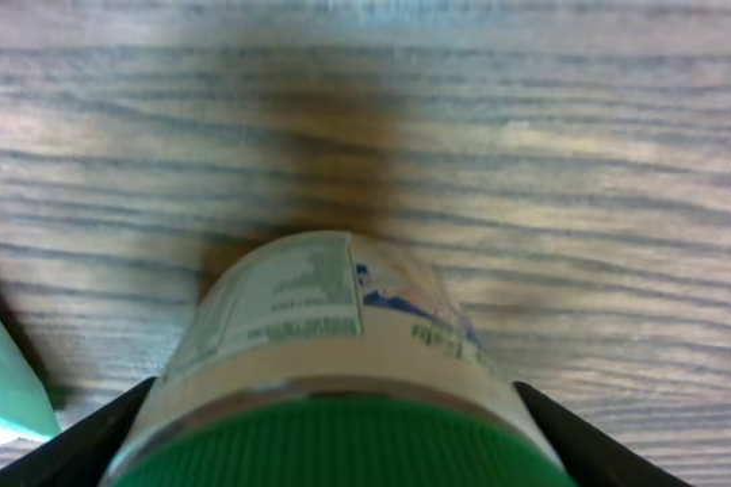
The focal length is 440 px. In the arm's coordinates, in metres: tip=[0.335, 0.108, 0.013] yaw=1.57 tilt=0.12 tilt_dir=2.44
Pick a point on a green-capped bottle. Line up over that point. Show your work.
Green-capped bottle: at (317, 318)
Spot straight below the gripper: (334, 351)
Gap right in the picture ≈ -0.005 m
Gap up in the picture ≈ 0.029 m
Picture right, in the arm's axes = (cos(yaw), sin(yaw)) = (cos(1.57), sin(1.57)) = (0.001, 1.000)
Picture up, in the arm's axes = (-sin(yaw), cos(yaw)) = (-1.000, 0.001)
Move = gap right · picture right + gap up · picture up = -0.005 · (0.001, 1.000) + 0.029 · (-1.000, 0.001) = (-0.029, -0.005) m
New position = tip + move = (0.335, 0.108) + (-0.029, -0.005) = (0.306, 0.103) m
Distance to move = √((-0.029)² + (-0.005)²) = 0.029 m
Lined up already (within 0.02 m)? 0.029 ≥ 0.02, so no
